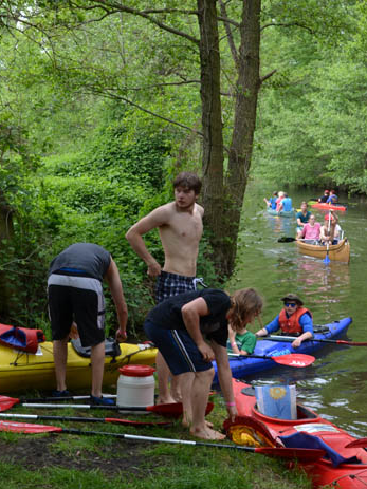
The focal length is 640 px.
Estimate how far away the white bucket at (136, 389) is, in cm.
486.3
